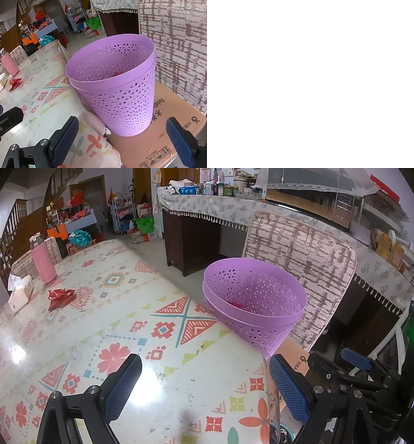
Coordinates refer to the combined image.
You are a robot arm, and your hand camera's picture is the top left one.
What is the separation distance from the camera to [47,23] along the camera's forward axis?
8.535 ft

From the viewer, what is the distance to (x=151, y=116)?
34.7 cm

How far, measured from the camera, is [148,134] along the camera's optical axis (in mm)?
337

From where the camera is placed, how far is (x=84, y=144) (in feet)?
0.562

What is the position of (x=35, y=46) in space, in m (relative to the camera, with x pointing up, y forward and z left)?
(0.890, 2.467, 1.678)

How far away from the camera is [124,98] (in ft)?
0.734

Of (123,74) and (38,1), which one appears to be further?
(38,1)

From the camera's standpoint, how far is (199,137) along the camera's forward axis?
61.6cm

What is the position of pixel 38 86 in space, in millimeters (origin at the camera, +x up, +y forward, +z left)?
(-6, 336, 205)

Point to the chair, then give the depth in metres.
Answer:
(187,35), 0.311 metres

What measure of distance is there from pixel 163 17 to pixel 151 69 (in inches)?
11.87

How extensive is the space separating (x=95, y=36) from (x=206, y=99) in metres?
3.015

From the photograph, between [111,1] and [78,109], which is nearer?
[78,109]

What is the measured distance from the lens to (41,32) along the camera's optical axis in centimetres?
254.1

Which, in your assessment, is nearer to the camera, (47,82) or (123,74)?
(123,74)

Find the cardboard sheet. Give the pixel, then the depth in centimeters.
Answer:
(150, 141), 31.6 centimeters

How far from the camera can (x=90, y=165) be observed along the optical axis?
6.31 inches

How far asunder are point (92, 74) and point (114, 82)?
18.3cm

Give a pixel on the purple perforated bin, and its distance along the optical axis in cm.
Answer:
(116,94), 21.2 cm

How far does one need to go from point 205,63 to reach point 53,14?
17.248 feet
